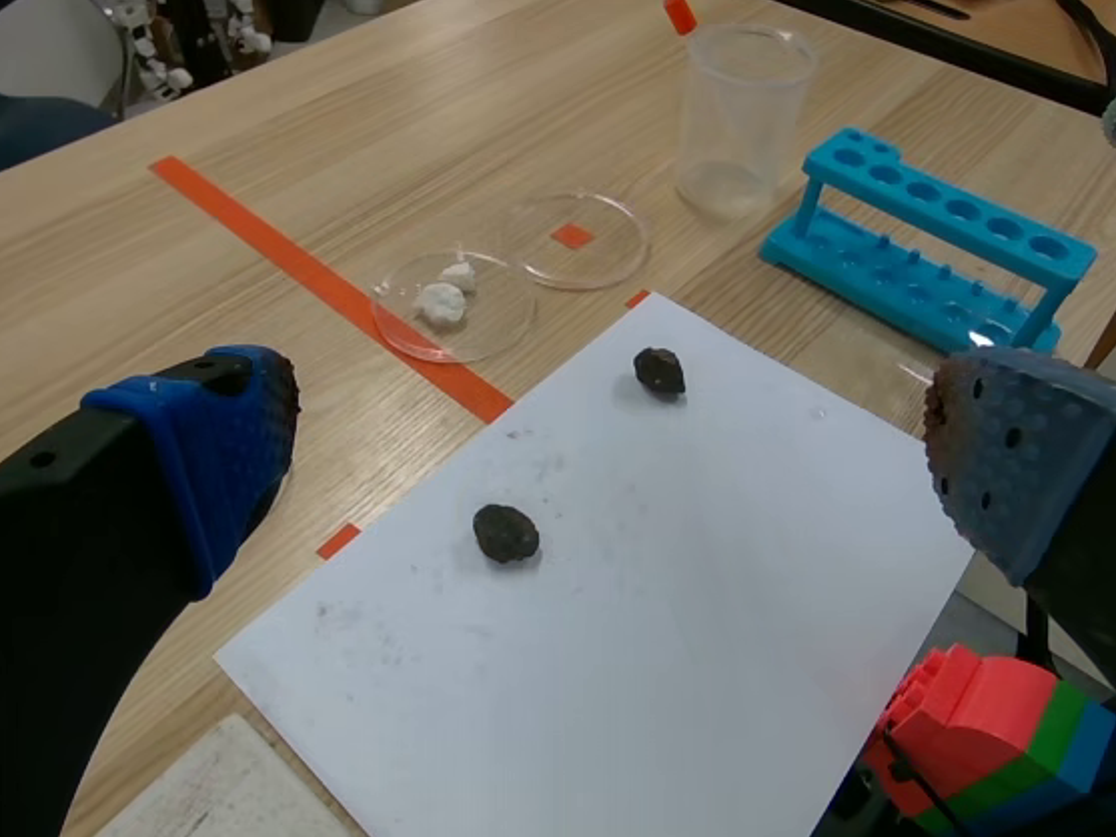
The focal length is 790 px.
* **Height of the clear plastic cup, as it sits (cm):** 10.0
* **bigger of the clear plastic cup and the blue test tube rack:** blue test tube rack
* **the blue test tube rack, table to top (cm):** 7.9
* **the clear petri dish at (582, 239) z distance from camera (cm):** 49.3
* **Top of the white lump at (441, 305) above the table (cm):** 1.7
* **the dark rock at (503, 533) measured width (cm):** 2.7
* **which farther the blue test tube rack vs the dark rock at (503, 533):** blue test tube rack
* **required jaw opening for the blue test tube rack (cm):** 7.9
